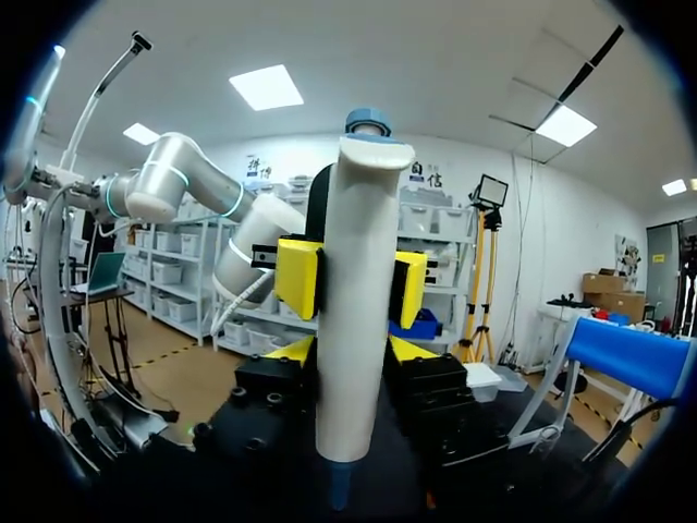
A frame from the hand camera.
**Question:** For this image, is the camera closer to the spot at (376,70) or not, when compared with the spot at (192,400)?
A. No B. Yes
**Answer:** A

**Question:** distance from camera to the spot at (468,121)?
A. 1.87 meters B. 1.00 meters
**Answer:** A

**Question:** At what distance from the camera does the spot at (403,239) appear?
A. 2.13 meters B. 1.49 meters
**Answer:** A

